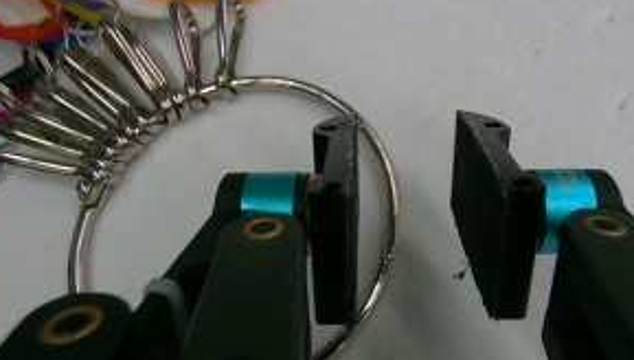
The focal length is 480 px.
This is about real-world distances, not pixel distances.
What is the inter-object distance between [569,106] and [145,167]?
0.396 ft

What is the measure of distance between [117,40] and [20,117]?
0.115ft

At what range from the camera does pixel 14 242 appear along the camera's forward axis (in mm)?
135

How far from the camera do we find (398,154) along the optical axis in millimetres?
129

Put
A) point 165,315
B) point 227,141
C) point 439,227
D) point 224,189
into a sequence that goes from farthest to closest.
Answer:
point 227,141
point 439,227
point 224,189
point 165,315

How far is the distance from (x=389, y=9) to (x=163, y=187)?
0.089 meters

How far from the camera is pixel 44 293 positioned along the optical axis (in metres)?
0.128

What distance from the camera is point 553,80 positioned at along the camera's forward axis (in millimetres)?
132

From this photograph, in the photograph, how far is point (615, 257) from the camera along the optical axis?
2.41 inches

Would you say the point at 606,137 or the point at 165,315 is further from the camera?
the point at 606,137

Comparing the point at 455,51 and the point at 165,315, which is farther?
the point at 455,51

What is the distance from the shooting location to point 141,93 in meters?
0.152

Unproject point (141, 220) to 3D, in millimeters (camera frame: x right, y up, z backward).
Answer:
(-46, -11, -132)

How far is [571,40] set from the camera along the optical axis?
13.8 centimetres

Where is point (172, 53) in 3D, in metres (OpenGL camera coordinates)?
(-0.046, 0.041, -0.158)

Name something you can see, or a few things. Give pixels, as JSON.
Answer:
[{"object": "key ring", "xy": [371, 150]}]

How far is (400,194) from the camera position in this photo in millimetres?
124

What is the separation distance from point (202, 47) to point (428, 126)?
0.078 m
